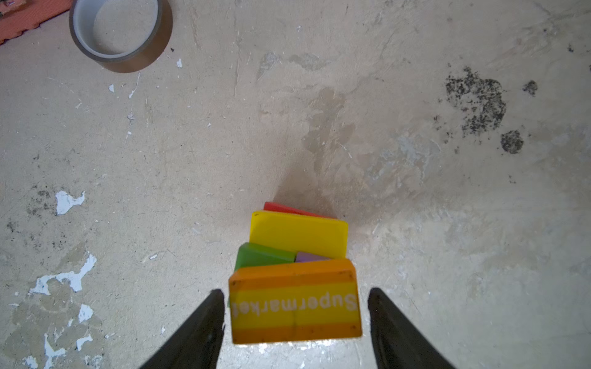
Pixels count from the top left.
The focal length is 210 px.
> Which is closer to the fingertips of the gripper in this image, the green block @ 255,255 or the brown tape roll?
The green block.
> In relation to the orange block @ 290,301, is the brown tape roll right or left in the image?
Left.
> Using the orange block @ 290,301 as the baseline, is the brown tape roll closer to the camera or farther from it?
Farther.
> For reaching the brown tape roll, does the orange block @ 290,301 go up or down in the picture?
Up.
